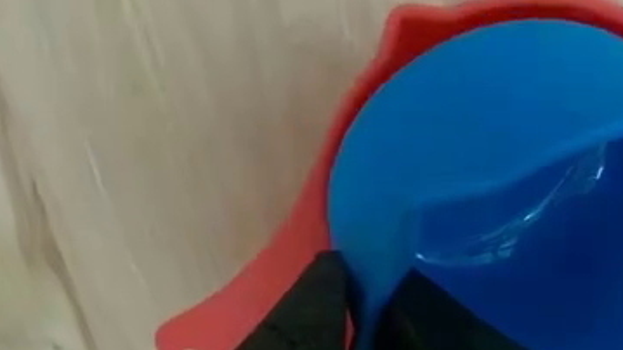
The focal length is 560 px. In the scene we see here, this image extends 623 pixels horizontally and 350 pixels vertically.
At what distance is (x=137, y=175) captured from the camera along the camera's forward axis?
0.18 metres

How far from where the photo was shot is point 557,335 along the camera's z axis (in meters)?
0.13

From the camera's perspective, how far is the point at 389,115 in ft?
0.34

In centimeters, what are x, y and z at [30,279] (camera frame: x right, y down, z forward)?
(-9.8, 3.6, 19.0)

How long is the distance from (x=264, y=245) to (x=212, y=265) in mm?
19

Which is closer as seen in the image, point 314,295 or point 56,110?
point 314,295

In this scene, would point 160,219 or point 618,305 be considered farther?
point 160,219

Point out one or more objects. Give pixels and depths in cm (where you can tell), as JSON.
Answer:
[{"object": "blue cup", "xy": [566, 200], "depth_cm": 14.4}, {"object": "red cup", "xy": [255, 316]}]

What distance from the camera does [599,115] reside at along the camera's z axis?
7.8 cm

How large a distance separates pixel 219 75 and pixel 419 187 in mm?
102

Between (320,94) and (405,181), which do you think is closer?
(405,181)

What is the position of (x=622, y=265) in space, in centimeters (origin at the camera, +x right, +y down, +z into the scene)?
(7.2, 2.1, 13.3)

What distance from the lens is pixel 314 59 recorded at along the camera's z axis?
0.17 m

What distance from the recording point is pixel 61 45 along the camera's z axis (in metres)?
0.17

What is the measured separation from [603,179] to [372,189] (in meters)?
0.08

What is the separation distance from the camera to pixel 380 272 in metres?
0.09

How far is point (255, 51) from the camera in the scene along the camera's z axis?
0.17 metres
